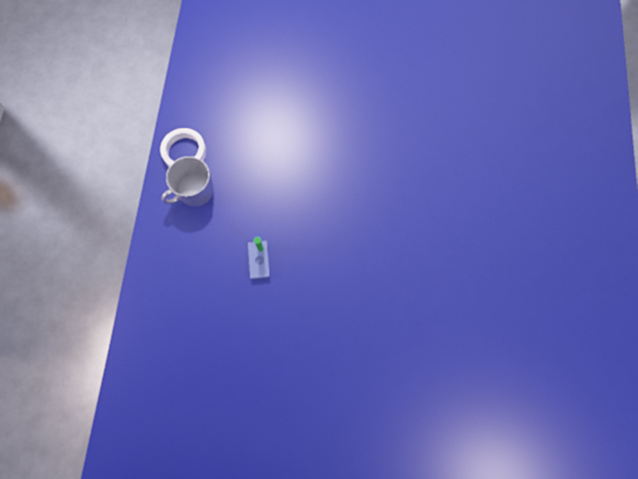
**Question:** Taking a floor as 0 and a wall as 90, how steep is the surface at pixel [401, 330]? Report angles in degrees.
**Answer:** 0

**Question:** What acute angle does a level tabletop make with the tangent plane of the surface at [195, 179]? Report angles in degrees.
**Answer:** 2

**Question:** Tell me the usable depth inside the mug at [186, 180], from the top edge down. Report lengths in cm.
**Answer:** 7.2

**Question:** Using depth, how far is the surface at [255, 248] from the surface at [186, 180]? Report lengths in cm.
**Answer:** 23.2

